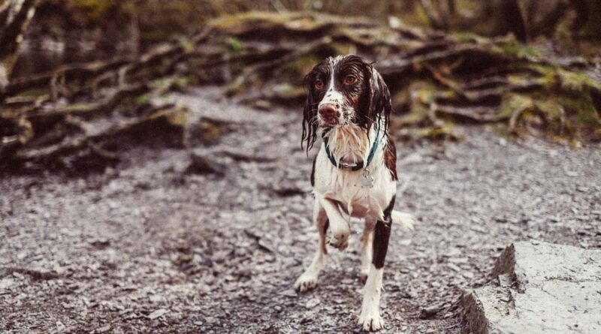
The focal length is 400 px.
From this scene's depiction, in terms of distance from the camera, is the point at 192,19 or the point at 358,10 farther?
the point at 358,10

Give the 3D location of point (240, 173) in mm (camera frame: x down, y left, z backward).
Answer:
(106, 946, -6238)

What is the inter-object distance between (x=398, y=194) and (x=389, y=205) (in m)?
2.44

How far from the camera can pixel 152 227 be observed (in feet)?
16.4

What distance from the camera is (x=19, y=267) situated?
3980 mm

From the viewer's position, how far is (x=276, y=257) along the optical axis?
436cm

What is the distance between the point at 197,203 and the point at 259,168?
1.22 metres

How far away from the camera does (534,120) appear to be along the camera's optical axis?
6574 millimetres

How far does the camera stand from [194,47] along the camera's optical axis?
30.8ft

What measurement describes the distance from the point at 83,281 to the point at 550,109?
23.2 feet

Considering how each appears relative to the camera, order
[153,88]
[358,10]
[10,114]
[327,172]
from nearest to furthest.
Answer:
[327,172], [10,114], [153,88], [358,10]

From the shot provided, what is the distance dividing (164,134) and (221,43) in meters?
3.52

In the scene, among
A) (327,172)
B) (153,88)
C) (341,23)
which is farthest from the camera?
(341,23)

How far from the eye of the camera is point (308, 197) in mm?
5492

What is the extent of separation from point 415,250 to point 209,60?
6.87 meters

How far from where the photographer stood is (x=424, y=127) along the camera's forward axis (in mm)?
6992

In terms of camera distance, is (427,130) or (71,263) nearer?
(71,263)

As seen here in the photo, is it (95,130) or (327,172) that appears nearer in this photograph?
(327,172)

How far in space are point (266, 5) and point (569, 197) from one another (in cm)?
1270

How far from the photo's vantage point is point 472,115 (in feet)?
22.8

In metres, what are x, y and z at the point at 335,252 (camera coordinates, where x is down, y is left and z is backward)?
(0.92, -0.38, -4.28)

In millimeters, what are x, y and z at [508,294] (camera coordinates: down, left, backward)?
(847, -1382, -2645)

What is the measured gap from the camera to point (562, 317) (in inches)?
90.2
